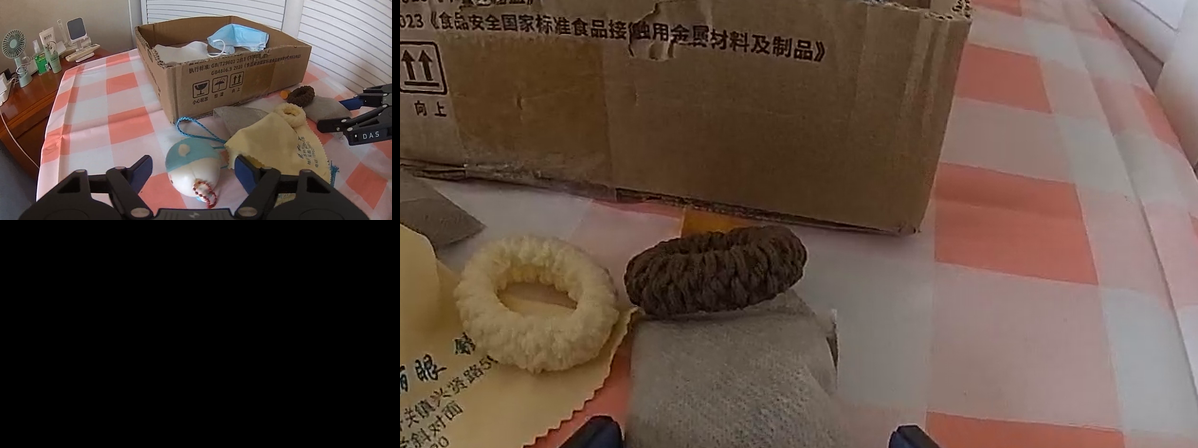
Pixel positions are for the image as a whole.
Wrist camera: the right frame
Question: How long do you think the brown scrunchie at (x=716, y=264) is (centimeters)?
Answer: 4.7 cm

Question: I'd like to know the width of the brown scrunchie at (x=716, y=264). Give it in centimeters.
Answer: 2.1 cm

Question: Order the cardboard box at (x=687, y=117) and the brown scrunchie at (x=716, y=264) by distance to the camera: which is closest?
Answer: the brown scrunchie

